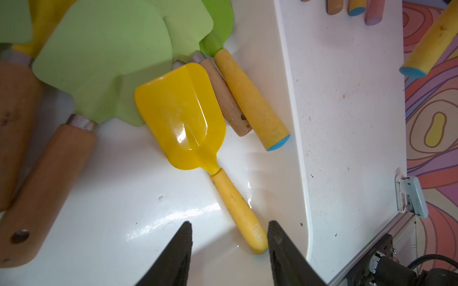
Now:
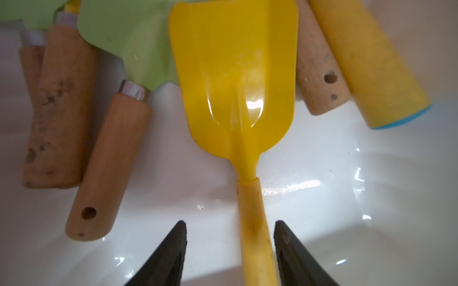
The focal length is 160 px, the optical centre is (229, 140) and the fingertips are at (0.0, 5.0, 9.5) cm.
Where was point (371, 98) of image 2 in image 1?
[262, 131]
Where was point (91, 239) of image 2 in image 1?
[17, 265]
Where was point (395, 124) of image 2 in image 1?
[276, 146]
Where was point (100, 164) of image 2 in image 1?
[40, 188]
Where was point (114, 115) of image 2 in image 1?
[61, 143]
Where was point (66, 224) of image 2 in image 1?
out of view
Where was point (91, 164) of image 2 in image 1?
[29, 188]
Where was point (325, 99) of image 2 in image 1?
[244, 128]
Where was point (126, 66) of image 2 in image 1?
[76, 103]
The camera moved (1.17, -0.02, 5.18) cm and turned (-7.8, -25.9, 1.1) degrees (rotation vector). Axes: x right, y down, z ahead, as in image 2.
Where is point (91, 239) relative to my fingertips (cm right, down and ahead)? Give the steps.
Same point in image 1: (17, 265)
Lens distortion: small
Corrected for the turn = (17, 265) rotated by (7.8, 25.9, -1.1) degrees = (156, 204)
Disparity in x = 156 - 91 = 65 px
Pixels from centre = 156 - 229 = -73 px
Depth = (focal length · move right - pixels from centre · move ahead) / disparity = (160 · 1.17 - (-73) · 5.18) / 65 = (187.2 - (-378.14)) / 65 = 565.34 / 65 = 8.7 cm
Right of the camera ≈ -7.5 cm
Down from the camera ≈ 5.1 cm
Offset = (right, down, depth) - fingertips = (-7.5, 5.1, 8.7) - (0.0, 5.0, 9.5) = (-7.5, 0.1, -0.8) cm
Between the fingers? no
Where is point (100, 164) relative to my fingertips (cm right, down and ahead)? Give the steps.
Same point in image 1: (40, 188)
Lens distortion: small
Corrected for the turn = (40, 188) rotated by (7.8, 25.9, -1.1) degrees = (161, 156)
Disparity in x = 161 - 100 = 61 px
Pixels from centre = 161 - 229 = -68 px
Depth = (focal length · move right - pixels from centre · move ahead) / disparity = (160 · 1.17 - (-68) · 5.18) / 61 = (187.2 - (-352.24)) / 61 = 539.44 / 61 = 8.8 cm
Right of the camera = (x - centre x) · depth / focal length = (100 - 229) · 8.8 / 160 = -7.1 cm
Down from the camera = (y - centre y) · depth / focal length = (164 - 140) · 8.8 / 160 = 1.3 cm
Offset = (right, down, depth) - fingertips = (-7.1, 1.3, 8.8) - (0.0, 5.0, 9.5) = (-7.1, -3.7, -0.7) cm
Between the fingers? no
